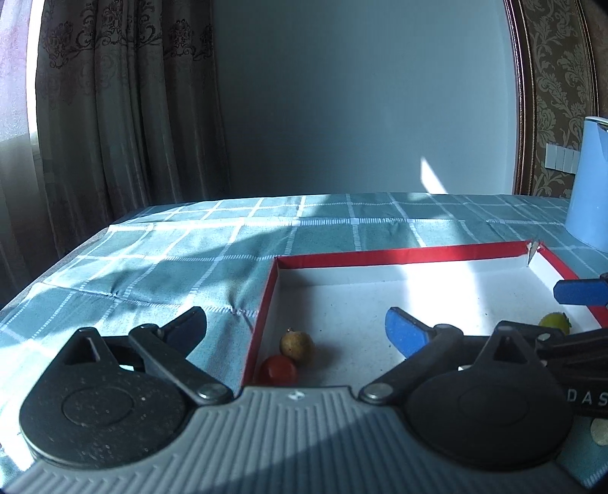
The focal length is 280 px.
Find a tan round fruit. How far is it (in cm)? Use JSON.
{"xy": [296, 343], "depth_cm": 18.8}
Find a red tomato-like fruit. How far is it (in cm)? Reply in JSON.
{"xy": [277, 369], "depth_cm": 16.9}
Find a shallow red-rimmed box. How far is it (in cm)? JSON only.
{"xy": [399, 255], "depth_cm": 28.2}
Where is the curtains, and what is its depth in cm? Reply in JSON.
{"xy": [114, 114], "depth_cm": 66.0}
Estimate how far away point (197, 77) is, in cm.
105.3
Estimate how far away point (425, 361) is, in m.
0.07
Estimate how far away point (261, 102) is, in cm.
111.4
